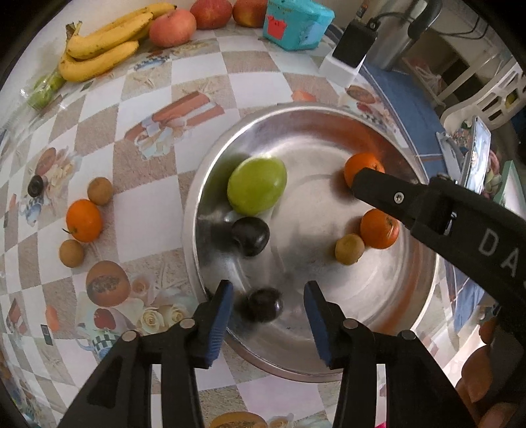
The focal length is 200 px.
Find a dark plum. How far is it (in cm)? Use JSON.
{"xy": [264, 304], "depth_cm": 13.5}
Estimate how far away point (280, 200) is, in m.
0.17
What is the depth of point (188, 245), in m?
0.12
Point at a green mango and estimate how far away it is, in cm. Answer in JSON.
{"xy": [257, 189], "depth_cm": 13.2}
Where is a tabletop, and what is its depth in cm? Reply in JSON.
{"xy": [148, 210], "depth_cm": 14.7}
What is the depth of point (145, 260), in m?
0.14
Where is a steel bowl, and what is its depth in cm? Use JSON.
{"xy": [410, 273], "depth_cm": 17.0}
